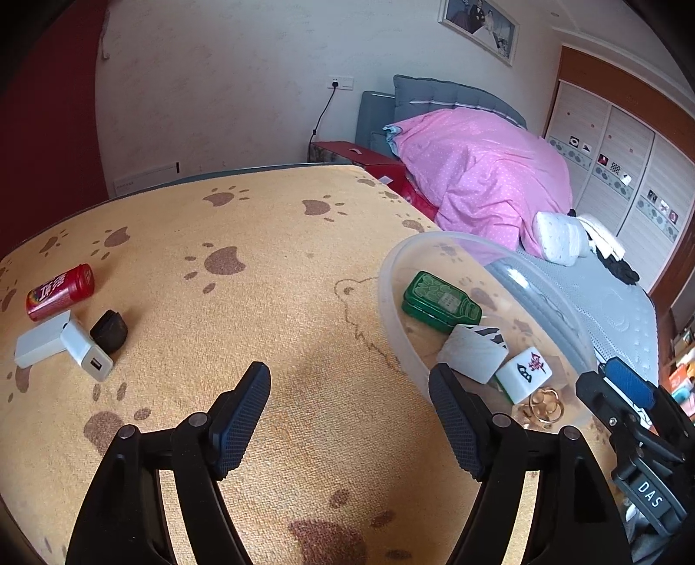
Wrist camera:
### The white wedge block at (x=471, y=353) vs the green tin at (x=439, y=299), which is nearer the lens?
the white wedge block

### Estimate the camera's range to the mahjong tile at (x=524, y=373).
14.6 centimeters

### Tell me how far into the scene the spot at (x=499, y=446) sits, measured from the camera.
6.1 centimeters

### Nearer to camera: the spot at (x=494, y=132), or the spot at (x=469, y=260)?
the spot at (x=469, y=260)

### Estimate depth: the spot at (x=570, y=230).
97.1 centimeters

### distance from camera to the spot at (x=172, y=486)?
9.5 centimeters

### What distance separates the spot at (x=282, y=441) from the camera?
13.2 centimeters

